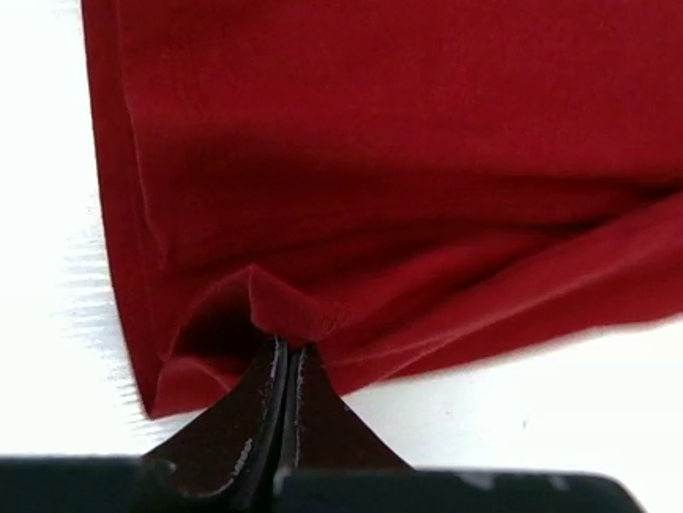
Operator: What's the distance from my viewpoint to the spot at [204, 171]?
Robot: approx. 20.4 centimetres
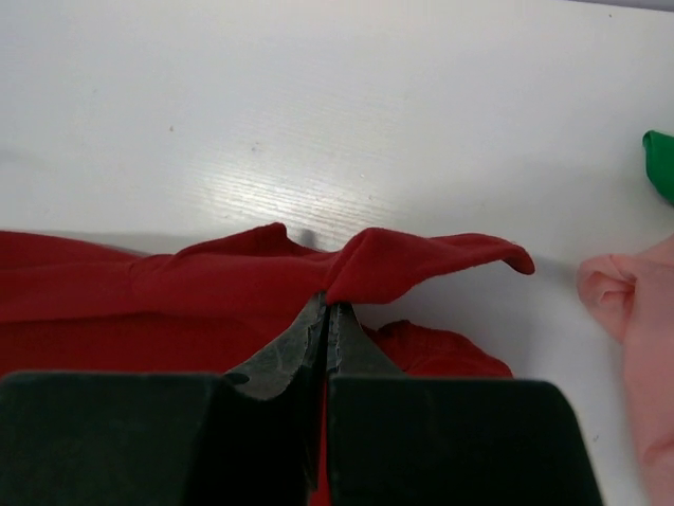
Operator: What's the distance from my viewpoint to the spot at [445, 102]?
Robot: approx. 29.4 centimetres
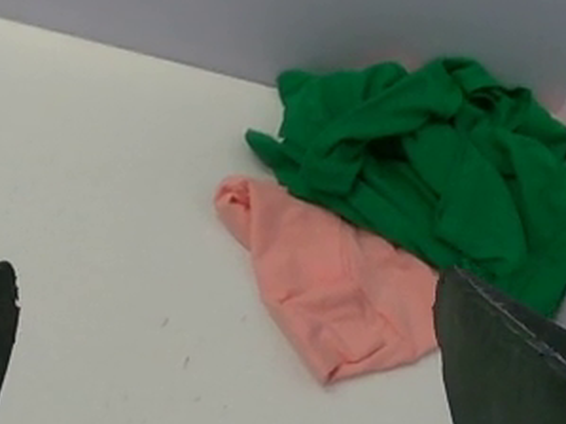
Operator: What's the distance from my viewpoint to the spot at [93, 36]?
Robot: approx. 74.4 centimetres
